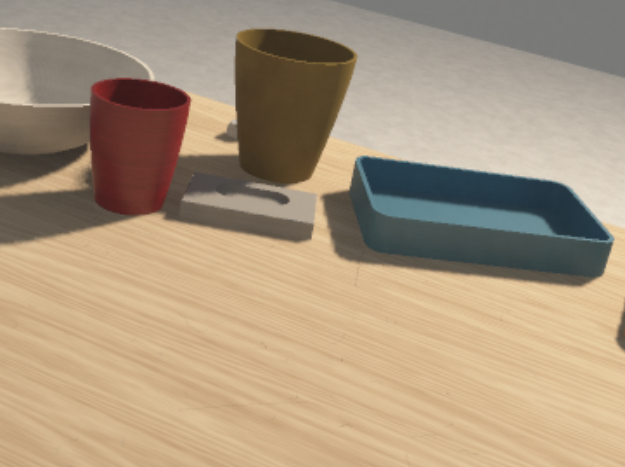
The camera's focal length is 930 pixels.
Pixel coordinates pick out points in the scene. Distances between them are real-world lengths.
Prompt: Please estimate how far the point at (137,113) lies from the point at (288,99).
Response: 12.2 cm

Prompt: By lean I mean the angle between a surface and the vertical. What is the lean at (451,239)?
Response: 0°

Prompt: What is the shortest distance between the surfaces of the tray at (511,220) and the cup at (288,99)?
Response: 2.5 cm

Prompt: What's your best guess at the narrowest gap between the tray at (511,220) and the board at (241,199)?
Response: 2.8 cm

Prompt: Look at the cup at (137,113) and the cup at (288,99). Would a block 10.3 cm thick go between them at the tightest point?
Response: No

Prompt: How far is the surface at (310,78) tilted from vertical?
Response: 6°

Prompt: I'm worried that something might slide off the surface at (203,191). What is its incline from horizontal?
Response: 0°

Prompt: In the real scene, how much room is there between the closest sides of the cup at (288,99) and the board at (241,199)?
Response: 3.1 cm

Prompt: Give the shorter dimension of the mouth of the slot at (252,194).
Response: 2.2 cm

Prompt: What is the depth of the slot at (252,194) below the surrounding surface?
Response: 0.5 cm

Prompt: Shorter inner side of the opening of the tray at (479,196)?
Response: 9.7 cm

